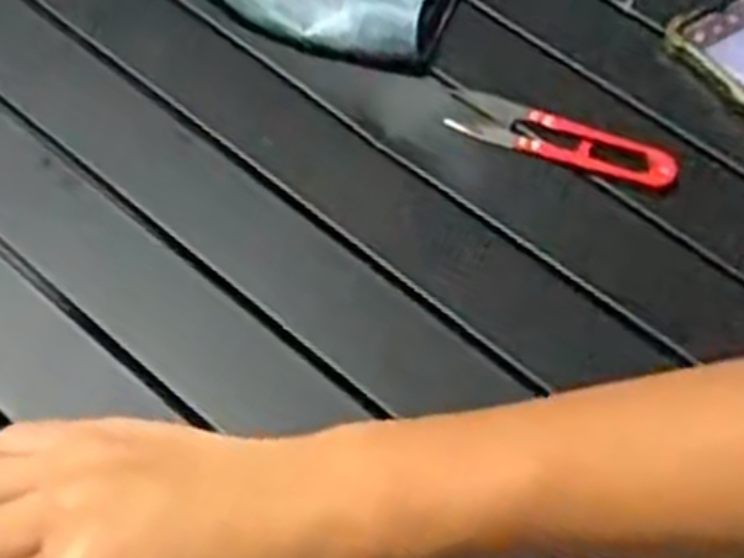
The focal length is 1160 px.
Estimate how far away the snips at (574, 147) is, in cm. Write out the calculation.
Edge pixels: (451, 108), (678, 179)
Physical span: about 12.4 cm
Span in the image = sqrt((678 - 451)^2 + (179 - 108)^2) = 238 px
Distance from the camera = focal length * physical span / span in the image = 1160 * 12.4 / 238 = 60.4 cm
